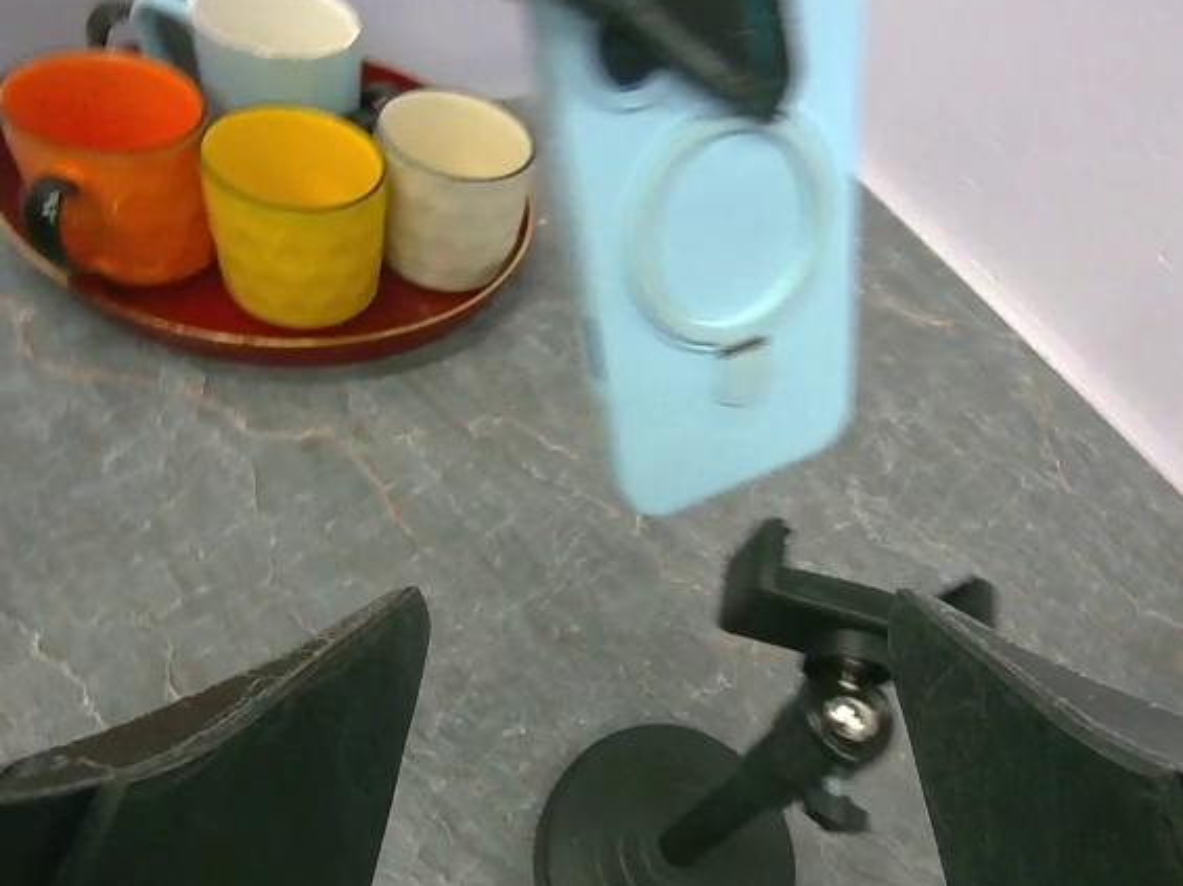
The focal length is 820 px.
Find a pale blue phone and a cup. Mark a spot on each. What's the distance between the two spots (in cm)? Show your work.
Pale blue phone: at (708, 220), depth ≈ 18.5 cm
Cup: at (105, 126), depth ≈ 41.8 cm
Offset in the image plane ≈ 32.5 cm
Depth offset = 41.8 - 18.5 = 23.3 cm
Straight-line distance = sqrt(offset in the image plane^2 + depth offset^2) = sqrt(32.5^2 + 23.3^2) = 40.0 cm
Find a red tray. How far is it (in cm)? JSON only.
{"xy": [193, 315], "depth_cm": 43.4}
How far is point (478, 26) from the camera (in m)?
0.677
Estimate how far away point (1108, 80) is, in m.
0.590
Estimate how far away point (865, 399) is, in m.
0.567
